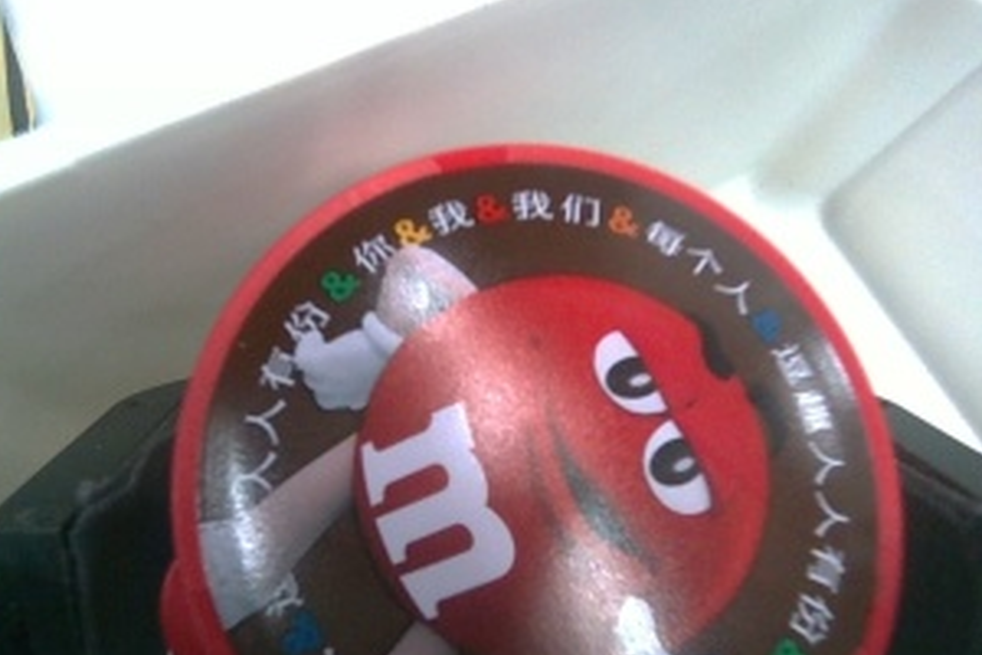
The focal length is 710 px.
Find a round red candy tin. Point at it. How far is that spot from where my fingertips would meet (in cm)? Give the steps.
Where the fingertips would meet: at (490, 417), depth: about 11.2 cm
Round red candy tin: at (538, 528), depth: about 5.8 cm
Forward = object depth - fingertip depth = 5.8 - 11.2 = -5.4 cm
Right of the fingertips: about 0.0 cm
Down from the fingertips: about 0.6 cm
Straight-line distance = sqrt(forward^2 + right^2 + down^2) = sqrt((-5.4)^2 + 0.0^2 + 0.6^2) = 5.4 cm
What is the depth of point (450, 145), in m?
0.09
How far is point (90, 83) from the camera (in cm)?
15.4
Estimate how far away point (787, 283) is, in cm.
6.5
